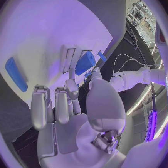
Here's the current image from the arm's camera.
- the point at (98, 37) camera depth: 0.136 m
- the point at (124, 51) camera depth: 0.487 m
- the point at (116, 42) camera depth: 0.345 m
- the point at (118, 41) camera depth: 0.361 m
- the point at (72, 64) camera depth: 0.117 m
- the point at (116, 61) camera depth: 0.581 m
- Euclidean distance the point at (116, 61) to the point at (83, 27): 0.677 m
